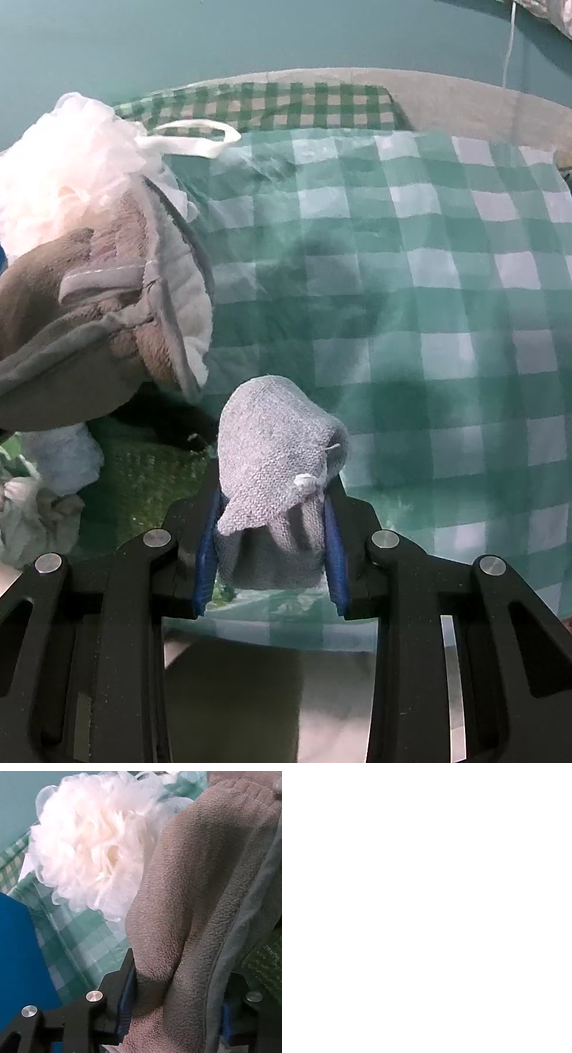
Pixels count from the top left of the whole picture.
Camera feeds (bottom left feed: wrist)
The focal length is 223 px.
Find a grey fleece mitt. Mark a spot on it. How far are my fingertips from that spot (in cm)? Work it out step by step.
Where the fingertips would meet: pixel (171, 954), depth: about 13.1 cm
Grey fleece mitt: pixel (210, 888), depth: about 10.5 cm
Ahead = object depth - fingertip depth = 10.5 - 13.1 = -2.6 cm
Right of the fingertips: about 1.9 cm
Down from the fingertips: about -3.8 cm
Total distance = sqrt(ahead^2 + right^2 + down^2) = sqrt((-2.6)^2 + 1.9^2 + (-3.8)^2) = 5.0 cm
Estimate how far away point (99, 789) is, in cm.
16.2
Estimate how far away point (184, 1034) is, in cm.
8.1
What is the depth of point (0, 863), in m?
0.740
